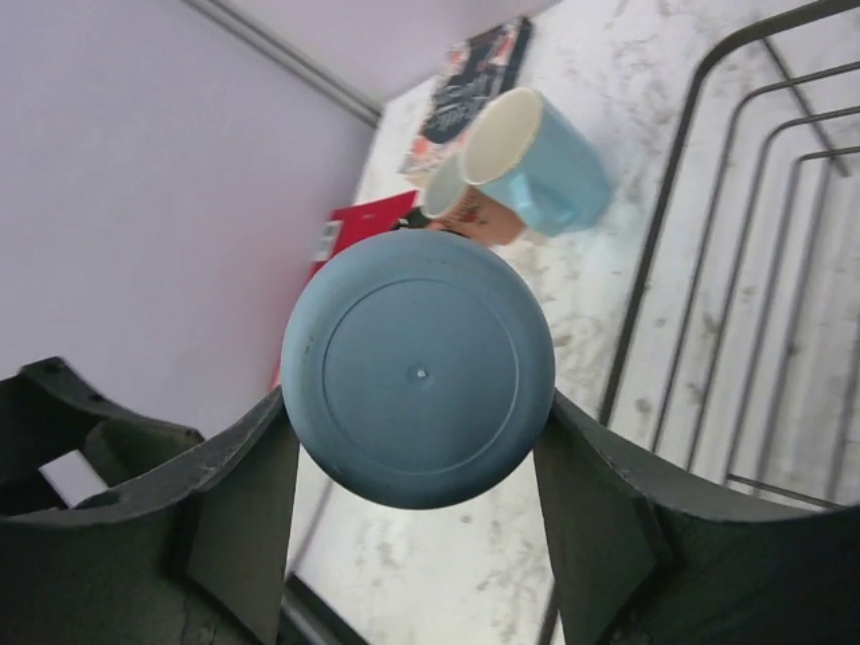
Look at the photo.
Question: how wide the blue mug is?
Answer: It measures about 3.0 inches.

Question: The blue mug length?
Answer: I'd say 5.0 inches.

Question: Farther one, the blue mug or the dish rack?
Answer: Probably the blue mug.

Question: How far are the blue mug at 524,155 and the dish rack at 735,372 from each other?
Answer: About 7.7 inches apart.

